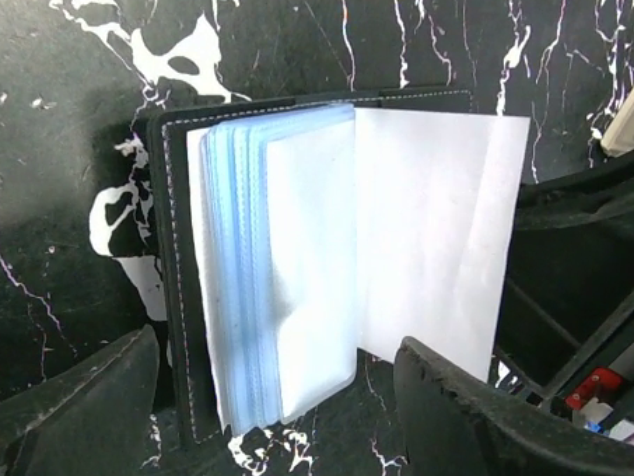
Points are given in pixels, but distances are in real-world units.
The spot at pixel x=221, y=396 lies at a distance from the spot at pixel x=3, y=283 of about 6.9 cm.
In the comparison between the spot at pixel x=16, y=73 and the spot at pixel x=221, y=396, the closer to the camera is the spot at pixel x=16, y=73.
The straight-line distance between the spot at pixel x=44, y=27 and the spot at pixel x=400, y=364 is 12.2 cm.
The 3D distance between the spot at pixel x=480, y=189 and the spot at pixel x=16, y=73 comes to 12.8 cm.
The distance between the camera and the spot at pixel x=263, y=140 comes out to 14.9 cm.
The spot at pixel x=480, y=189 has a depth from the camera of 16.3 cm.
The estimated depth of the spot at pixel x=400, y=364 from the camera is 13.7 cm.
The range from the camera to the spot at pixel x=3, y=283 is 14.0 cm.
